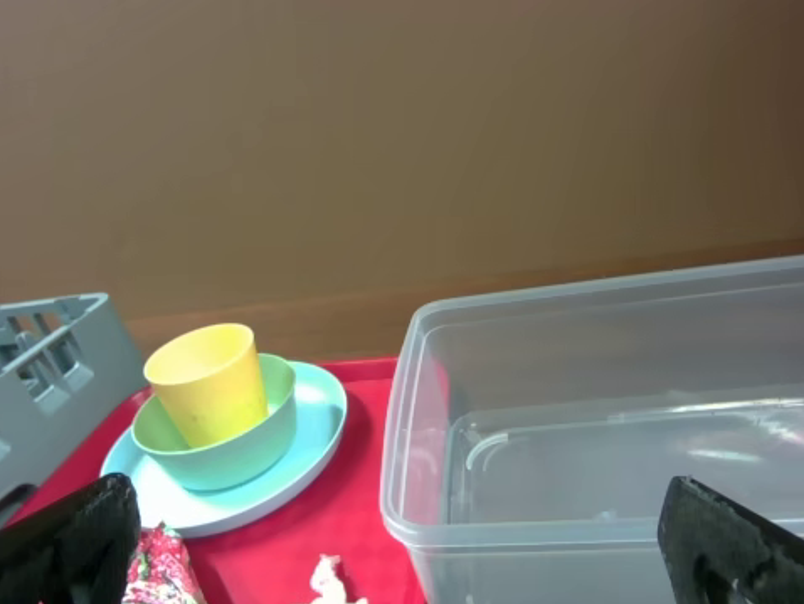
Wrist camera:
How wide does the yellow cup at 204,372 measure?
Best guess: 6.3 cm.

